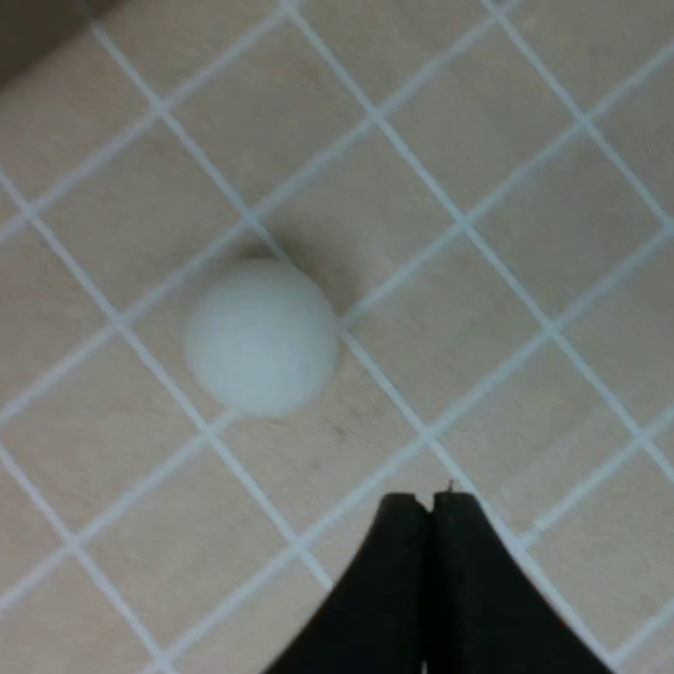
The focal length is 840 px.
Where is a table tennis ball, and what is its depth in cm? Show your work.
Position in the image: (262, 338)
Edges: (207, 284), (319, 394)
Span in the image = sqrt((319 - 207)^2 + (394 - 284)^2) = 157 px
Actual span: about 3.9 cm
Distance from the camera = focal length * actual span / span in the image = 840 * 3.9 / 157 = 20.9 cm
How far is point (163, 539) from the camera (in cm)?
23.5
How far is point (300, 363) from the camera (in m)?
0.207
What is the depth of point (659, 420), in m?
0.244
